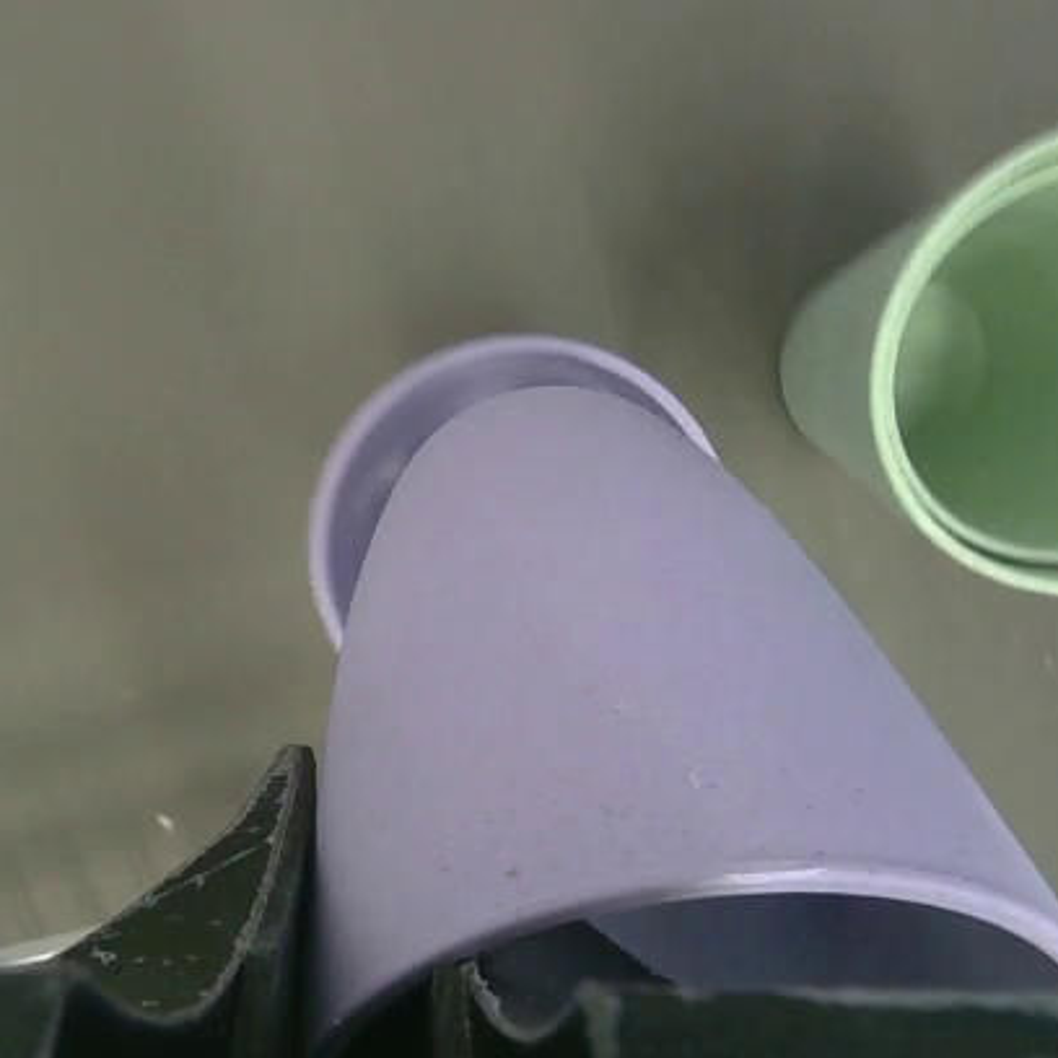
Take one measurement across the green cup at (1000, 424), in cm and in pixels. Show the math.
Real span: about 7.8 cm
Edges: (1000, 162), (1000, 579)
Apparent span = 579 - 162 = 417 px
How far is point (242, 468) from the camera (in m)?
0.34
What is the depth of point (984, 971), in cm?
9.8
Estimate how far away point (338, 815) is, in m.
0.10
